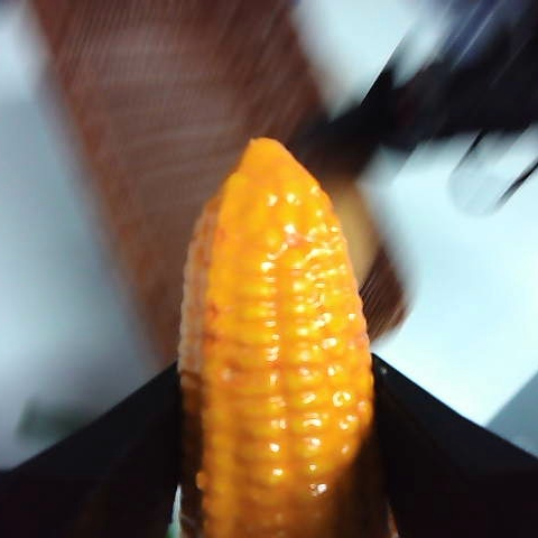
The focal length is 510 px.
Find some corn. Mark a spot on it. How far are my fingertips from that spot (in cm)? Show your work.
Where the fingertips would meet: at (279, 372), depth ≈ 13.3 cm
Corn: at (279, 458), depth ≈ 9.4 cm
Ahead = object depth - fingertip depth = 9.4 - 13.3 = -3.9 cm
Right of the fingertips ≈ 0.0 cm
Down from the fingertips ≈ 0.8 cm
Straight-line distance = sqrt(ahead^2 + right^2 + down^2) = sqrt((-3.9)^2 + 0.0^2 + 0.8^2) = 4.0 cm
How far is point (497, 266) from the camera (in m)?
0.65
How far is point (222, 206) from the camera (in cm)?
10.6
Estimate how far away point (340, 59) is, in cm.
70.3
